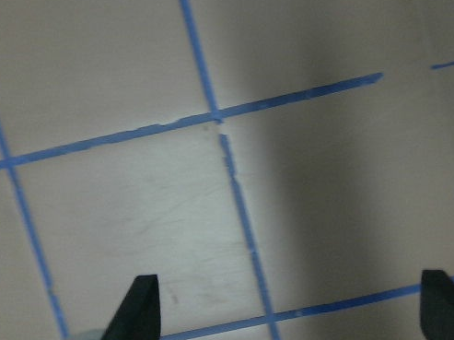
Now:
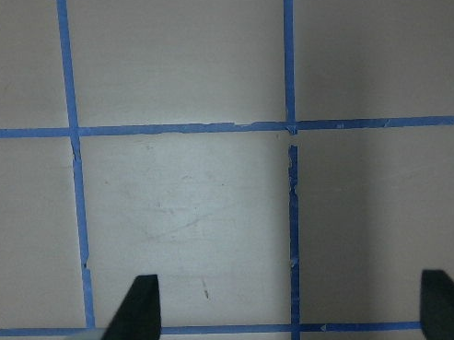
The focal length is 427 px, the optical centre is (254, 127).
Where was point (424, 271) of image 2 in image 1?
on the gripper
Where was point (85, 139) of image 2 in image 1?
[20, 168]
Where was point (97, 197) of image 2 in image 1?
[44, 223]
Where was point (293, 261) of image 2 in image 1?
[251, 251]
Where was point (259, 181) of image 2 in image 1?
[198, 176]
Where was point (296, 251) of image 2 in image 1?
[251, 240]
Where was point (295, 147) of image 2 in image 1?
[225, 136]
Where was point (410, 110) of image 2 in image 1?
[331, 75]
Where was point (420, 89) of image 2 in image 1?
[337, 53]
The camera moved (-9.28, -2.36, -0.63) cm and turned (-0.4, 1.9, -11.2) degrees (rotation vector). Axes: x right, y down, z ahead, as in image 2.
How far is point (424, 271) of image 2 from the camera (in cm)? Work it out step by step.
Same point in image 1: it moves with the camera, so can't triangulate
Estimated depth ≈ 49.0 cm
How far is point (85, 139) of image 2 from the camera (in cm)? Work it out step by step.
Same point in image 1: (20, 168)
Lens distortion: small
Without the rotation = (20, 168) rotated by (0.4, -1.9, 11.2) degrees = (-2, 117)
Shift in x = -2 − 85 = -87 px
Pixels from centre = -2 − 254 = -256 px
Depth = (focal length × move right − pixels from centre × move ahead) / shift = (427 × (-9.28) − (-256) × (-0.63)) / (-87) = (-3962.56 − 161.28) / (-87) = -4123.84 / (-87) = 47.4 cm
